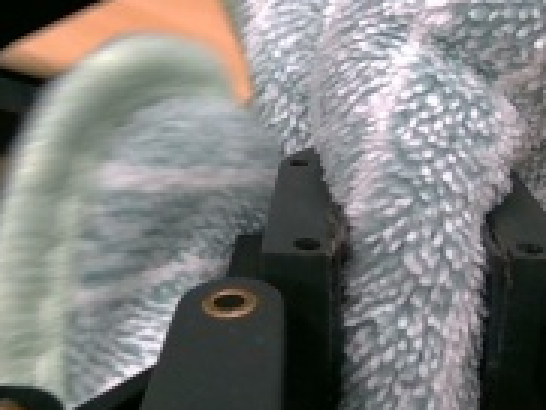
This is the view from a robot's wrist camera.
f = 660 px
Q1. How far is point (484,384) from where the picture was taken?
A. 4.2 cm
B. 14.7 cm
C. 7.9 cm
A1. C.

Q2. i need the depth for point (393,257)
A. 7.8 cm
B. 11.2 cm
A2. A.

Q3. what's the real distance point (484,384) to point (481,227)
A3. 1.9 cm

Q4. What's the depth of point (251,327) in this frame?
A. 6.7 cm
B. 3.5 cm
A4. A.

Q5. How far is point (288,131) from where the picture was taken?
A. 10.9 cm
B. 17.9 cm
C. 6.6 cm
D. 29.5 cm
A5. A.

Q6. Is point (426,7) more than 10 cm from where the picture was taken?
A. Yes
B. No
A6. B.

